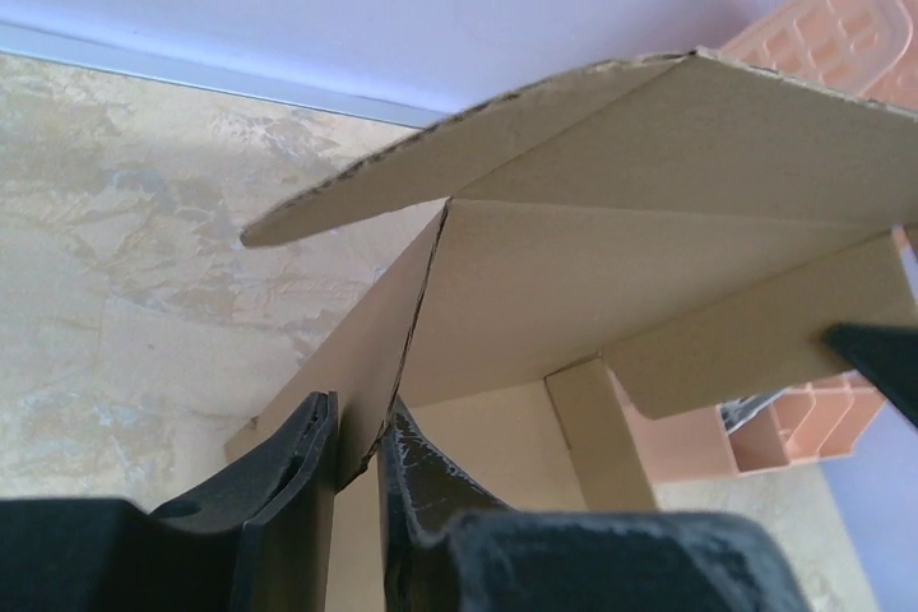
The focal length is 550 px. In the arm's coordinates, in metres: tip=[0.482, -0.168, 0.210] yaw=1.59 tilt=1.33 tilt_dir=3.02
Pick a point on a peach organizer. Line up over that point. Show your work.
Peach organizer: pixel (829, 41)
Going straight down, the gripper lands at: (356, 403)
Gap right in the image ≈ 0.334 m
Gap up in the image ≈ 0.295 m
Image right, in the arm's axes = (cos(yaw), sin(yaw)) = (cos(1.59), sin(1.59)) = (-0.019, 1.000)
Image up, in the arm's axes = (-sin(yaw), cos(yaw)) = (-1.000, -0.019)
Move = gap right * image right + gap up * image up = 0.334 * (-0.019, 1.000) + 0.295 * (-1.000, -0.019) = (-0.301, 0.328) m
Target = tip + move = (0.482, -0.168) + (-0.301, 0.328) = (0.181, 0.160) m
Length of the move = sqrt((-0.301)^2 + 0.328^2) = 0.445 m
Already lined up (within 0.02 m)? 0.445 >= 0.02, so no
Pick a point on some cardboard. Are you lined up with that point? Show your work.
Cardboard: pixel (680, 190)
Going straight down, the gripper lands at: (356, 403)
Gap right in the image ≈ 0.063 m
Gap up in the image ≈ 0.051 m
Image right, in the arm's axes = (cos(yaw), sin(yaw)) = (cos(1.59), sin(1.59)) = (-0.019, 1.000)
Image up, in the arm's axes = (-sin(yaw), cos(yaw)) = (-1.000, -0.019)
Move = gap right * image right + gap up * image up = 0.063 * (-0.019, 1.000) + 0.051 * (-1.000, -0.019) = (-0.052, 0.062) m
Target = tip + move = (0.482, -0.168) + (-0.052, 0.062) = (0.430, -0.106) m
Length of the move = sqrt((-0.052)^2 + 0.062^2) = 0.081 m
Lined up (within 0.02 m)? 0.081 >= 0.02, so no
